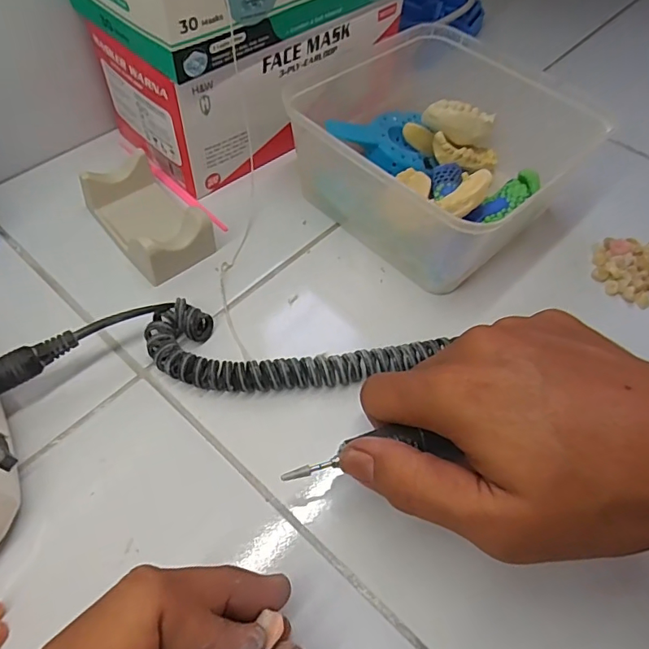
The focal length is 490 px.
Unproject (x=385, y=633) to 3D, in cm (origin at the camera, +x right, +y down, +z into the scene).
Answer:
(2.6, 13.1, 20.9)

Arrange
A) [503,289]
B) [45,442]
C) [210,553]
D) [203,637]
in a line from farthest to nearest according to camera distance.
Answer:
[503,289] → [45,442] → [210,553] → [203,637]

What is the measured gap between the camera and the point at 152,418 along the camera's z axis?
25.7 centimetres

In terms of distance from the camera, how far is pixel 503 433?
0.178 meters

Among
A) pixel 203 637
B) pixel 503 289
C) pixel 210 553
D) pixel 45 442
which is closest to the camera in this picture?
pixel 203 637

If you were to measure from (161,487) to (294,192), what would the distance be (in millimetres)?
218

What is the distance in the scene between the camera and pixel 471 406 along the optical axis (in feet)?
0.611

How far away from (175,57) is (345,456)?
22.3 cm

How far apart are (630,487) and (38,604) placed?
23.6 centimetres

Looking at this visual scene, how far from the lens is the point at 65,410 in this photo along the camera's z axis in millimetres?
257

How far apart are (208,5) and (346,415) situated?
22.4 cm

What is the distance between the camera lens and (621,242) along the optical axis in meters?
0.331

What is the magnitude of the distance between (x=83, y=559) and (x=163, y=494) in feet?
0.136

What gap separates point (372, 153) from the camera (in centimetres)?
35.0

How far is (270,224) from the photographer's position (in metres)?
0.337

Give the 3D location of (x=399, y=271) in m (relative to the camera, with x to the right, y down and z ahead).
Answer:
(0.049, -0.034, 0.318)

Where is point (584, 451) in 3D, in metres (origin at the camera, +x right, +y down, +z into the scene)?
(0.089, 0.043, 0.168)

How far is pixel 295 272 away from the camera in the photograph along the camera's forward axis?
0.318 metres

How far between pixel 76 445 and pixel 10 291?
111mm

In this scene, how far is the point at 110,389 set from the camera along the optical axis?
0.873 feet

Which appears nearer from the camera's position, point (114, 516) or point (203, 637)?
point (203, 637)

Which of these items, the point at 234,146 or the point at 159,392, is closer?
the point at 159,392

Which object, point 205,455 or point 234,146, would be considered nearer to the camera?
point 205,455
